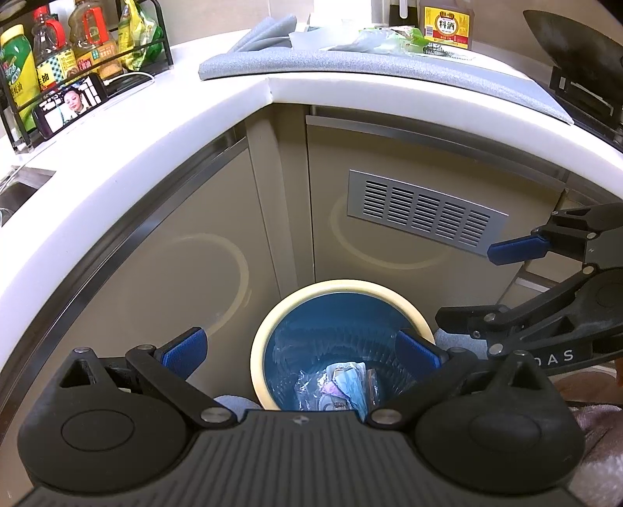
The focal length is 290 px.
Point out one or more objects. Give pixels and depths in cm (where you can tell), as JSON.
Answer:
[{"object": "beige cabinet doors", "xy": [175, 234], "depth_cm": 27.0}, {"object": "blue liner bag", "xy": [305, 338]}]

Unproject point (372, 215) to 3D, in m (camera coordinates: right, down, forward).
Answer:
(0.104, -0.068, 0.420)

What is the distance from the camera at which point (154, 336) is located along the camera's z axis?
10.79 inches

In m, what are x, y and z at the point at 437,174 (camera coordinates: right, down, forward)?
(0.171, -0.109, 0.327)

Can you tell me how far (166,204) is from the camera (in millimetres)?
247

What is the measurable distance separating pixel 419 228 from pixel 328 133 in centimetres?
18.5

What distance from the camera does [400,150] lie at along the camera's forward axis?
0.33m

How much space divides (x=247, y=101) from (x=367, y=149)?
0.16 metres

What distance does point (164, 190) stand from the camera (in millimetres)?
237

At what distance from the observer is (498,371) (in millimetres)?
72

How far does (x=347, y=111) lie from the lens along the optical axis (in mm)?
320

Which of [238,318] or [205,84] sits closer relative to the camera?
[205,84]

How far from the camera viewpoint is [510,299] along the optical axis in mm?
392

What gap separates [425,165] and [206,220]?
271 millimetres

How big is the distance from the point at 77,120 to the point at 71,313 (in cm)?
46.2

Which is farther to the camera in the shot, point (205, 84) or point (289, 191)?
point (289, 191)

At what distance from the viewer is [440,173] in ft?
1.06

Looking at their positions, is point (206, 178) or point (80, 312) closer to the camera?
point (80, 312)
